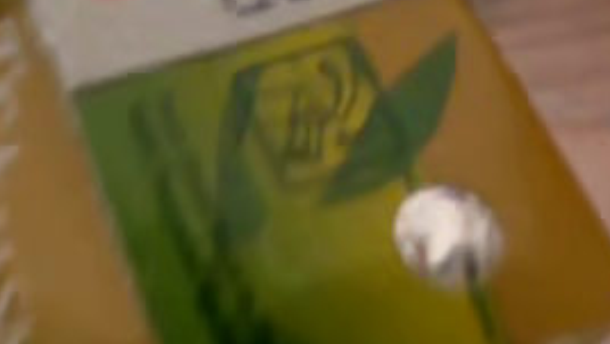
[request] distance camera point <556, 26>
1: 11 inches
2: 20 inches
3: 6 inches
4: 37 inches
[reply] 3
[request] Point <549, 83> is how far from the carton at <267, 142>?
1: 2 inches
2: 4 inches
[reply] 2
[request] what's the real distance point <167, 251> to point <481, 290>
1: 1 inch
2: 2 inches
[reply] 1
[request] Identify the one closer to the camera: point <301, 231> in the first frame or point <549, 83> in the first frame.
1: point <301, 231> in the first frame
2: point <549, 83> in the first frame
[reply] 1
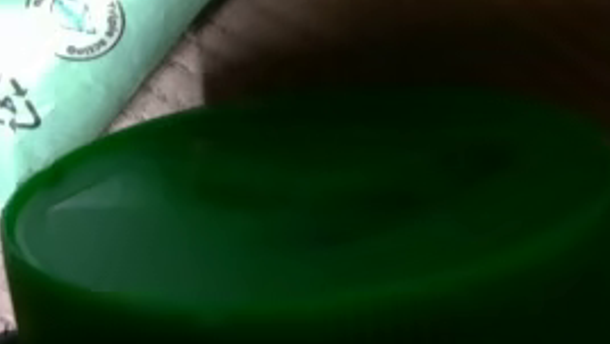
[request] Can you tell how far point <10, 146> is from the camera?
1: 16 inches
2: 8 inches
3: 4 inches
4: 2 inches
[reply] 3
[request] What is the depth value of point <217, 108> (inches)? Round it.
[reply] 5 inches
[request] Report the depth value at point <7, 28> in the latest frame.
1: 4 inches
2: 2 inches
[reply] 1
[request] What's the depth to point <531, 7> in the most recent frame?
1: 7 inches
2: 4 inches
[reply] 2
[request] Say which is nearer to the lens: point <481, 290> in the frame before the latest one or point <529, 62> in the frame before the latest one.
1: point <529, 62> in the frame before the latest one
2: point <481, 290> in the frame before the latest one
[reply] 2
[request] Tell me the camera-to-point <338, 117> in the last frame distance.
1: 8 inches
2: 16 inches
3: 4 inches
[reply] 3
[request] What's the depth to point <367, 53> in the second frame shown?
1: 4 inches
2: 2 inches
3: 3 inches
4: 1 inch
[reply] 1
